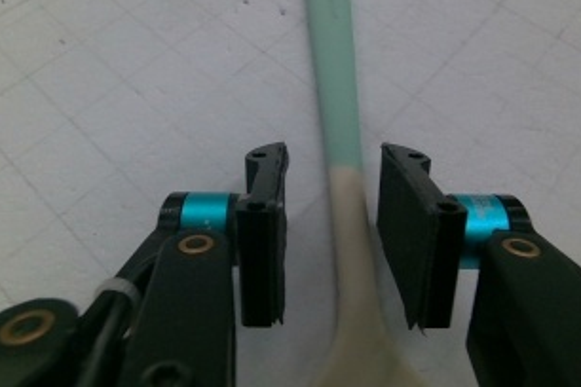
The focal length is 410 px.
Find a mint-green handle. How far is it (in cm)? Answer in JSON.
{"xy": [331, 50], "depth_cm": 13.5}
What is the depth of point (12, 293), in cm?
9.7
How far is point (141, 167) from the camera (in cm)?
11.4
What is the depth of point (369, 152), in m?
0.116
